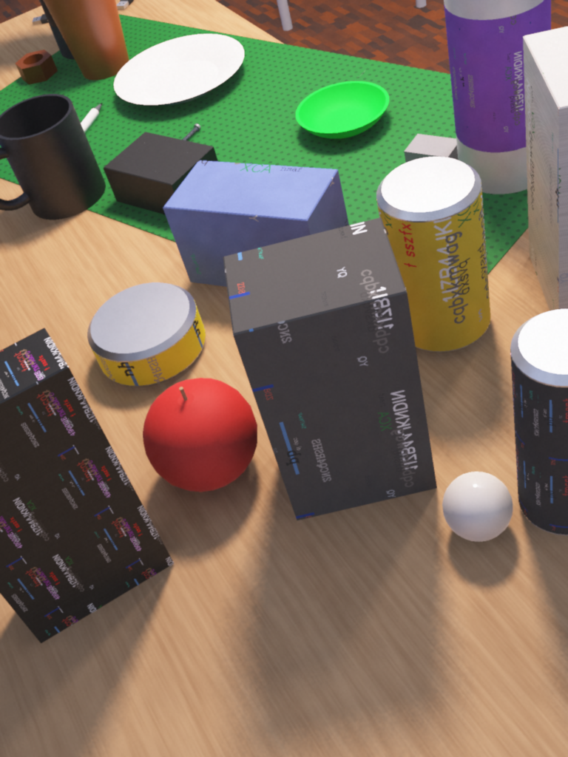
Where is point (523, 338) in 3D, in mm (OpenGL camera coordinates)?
(119, 20, -463)

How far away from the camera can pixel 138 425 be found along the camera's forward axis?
0.667m

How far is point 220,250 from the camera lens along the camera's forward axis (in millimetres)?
723

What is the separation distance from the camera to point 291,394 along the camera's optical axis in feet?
1.643

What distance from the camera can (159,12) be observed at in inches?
45.41

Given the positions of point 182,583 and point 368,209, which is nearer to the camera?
point 182,583

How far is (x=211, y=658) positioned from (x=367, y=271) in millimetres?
235

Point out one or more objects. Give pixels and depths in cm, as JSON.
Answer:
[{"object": "can", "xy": [146, 334], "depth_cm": 68.0}]

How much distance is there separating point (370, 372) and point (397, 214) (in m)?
0.128

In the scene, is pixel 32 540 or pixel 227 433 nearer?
pixel 32 540

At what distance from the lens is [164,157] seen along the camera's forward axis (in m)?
0.837

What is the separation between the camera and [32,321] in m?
0.777

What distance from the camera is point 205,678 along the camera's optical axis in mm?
520

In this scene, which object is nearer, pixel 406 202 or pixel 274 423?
pixel 274 423

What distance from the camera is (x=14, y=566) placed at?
1.674 ft

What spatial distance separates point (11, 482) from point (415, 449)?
22.7 centimetres

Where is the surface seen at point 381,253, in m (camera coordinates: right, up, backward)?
(0.051, 0.065, -0.485)

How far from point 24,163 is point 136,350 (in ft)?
0.877
